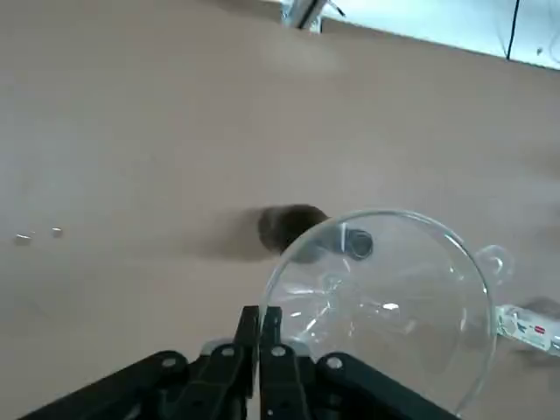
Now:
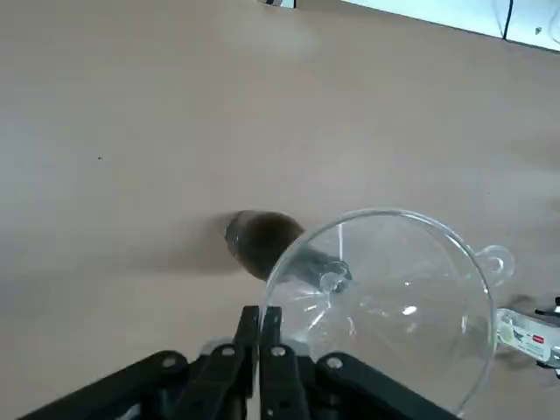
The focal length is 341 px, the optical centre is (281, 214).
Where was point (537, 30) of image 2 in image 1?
[539, 51]
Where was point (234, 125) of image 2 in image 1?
[267, 133]
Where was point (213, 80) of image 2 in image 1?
[250, 95]
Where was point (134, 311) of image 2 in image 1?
[178, 291]
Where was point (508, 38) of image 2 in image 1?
[512, 58]
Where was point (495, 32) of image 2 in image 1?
[499, 53]
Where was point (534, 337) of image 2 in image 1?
[535, 328]
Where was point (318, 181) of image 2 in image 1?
[339, 183]
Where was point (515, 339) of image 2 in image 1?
[519, 330]
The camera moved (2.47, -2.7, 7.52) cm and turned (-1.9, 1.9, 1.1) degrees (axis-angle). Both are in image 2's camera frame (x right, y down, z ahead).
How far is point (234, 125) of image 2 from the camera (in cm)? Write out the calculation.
In image 1: (267, 133)
Lens distortion: small
With the camera's turn undone = (267, 133) rotated by (1.9, -1.9, -1.1) degrees = (254, 121)
Shift in x = 254 - 234 = 20 px
Pixels from centre = 254 - 281 = -27 px
Depth = (focal length * move right - pixels from centre * move ahead) / shift = (341 * 2.47 - (-27) * 7.52) / 20 = (842.27 - (-203.04)) / 20 = 1045.31 / 20 = 52.3 cm
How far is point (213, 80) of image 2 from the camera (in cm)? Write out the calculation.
In image 1: (250, 95)
Lens distortion: small
With the camera's turn undone = (250, 95) rotated by (1.9, -1.9, -1.1) degrees = (236, 82)
Shift in x = 236 - 213 = 23 px
Pixels from centre = 236 - 281 = -45 px
Depth = (focal length * move right - pixels from centre * move ahead) / shift = (341 * 2.47 - (-45) * 7.52) / 23 = (842.27 - (-338.4)) / 23 = 1180.67 / 23 = 51.3 cm
